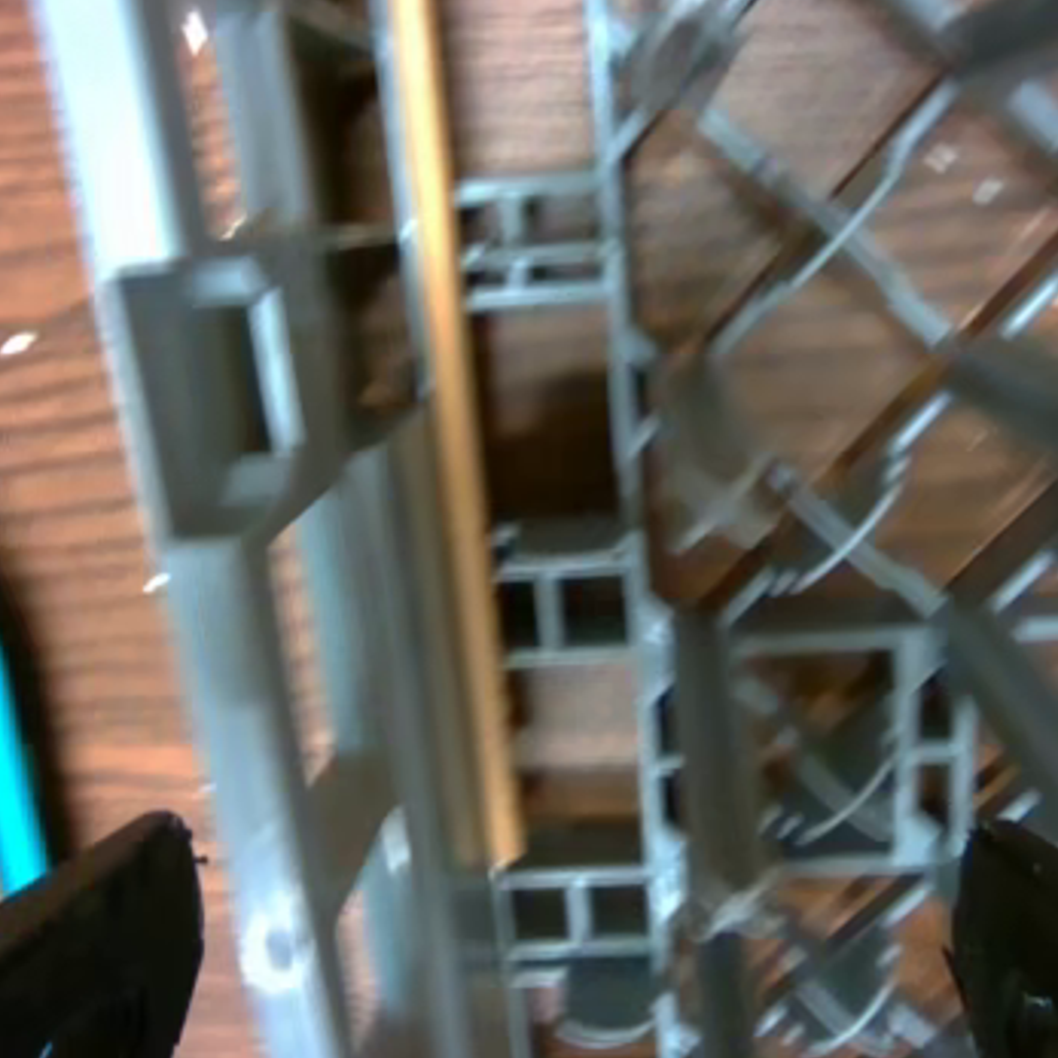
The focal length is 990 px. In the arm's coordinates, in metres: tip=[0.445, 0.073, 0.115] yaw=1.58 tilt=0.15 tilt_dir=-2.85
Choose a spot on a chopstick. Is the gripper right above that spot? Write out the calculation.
Chopstick: at (446, 422)
Spot straight below the gripper: (598, 536)
Error right in the picture: about -0.027 m
Error up in the picture: about 0.024 m
Picture right, in the arm's axes = (cos(yaw), sin(yaw)) = (cos(1.58), sin(1.58)) = (-0.009, 1.000)
Picture up, in the arm's axes = (-sin(yaw), cos(yaw)) = (-1.000, -0.009)
Move = error right * picture right + error up * picture up = -0.027 * (-0.009, 1.000) + 0.024 * (-1.000, -0.009) = (-0.024, -0.027) m
New position = tip + move = (0.445, 0.073) + (-0.024, -0.027) = (0.421, 0.046) m
Length of the move = sqrt((-0.024)^2 + (-0.027)^2) = 0.036 m
Lined up (within 0.02 m)? 0.036 >= 0.02, so no
